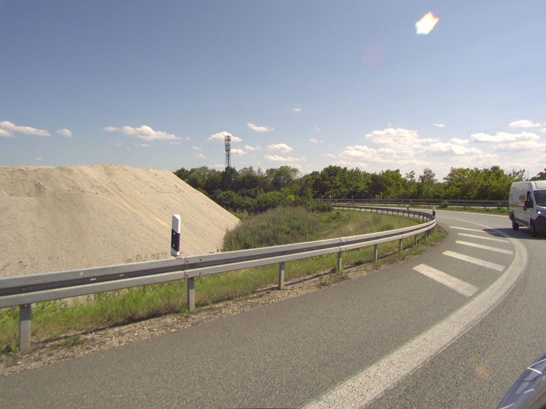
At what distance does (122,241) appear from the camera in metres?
26.3

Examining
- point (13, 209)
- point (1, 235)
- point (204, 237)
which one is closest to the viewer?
point (1, 235)

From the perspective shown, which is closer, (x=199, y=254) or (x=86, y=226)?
(x=86, y=226)

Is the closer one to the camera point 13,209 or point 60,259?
point 60,259

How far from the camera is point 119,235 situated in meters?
26.7

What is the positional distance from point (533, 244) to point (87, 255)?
2492cm

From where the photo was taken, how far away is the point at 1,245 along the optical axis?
21407 mm

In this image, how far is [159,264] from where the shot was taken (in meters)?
26.5

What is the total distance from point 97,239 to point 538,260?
84.3ft

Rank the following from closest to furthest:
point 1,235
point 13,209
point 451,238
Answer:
1. point 451,238
2. point 1,235
3. point 13,209

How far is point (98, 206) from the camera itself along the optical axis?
92.3 ft

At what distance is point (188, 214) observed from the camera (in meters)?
40.8

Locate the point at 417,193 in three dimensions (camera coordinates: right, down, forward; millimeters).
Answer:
(30876, -2356, 72930)

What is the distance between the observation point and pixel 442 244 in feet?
41.6

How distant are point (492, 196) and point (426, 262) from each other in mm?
55574

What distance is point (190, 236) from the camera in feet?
115

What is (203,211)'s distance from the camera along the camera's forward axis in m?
46.8

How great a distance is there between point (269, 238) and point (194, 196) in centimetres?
1937

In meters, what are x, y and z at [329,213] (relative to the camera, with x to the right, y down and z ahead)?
(8.73, 1.35, 52.84)

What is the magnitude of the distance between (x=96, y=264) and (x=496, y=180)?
63.4m

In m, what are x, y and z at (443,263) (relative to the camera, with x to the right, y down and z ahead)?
(4.26, 1.43, 8.60)

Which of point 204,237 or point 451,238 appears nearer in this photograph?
point 451,238

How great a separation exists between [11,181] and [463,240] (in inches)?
1227
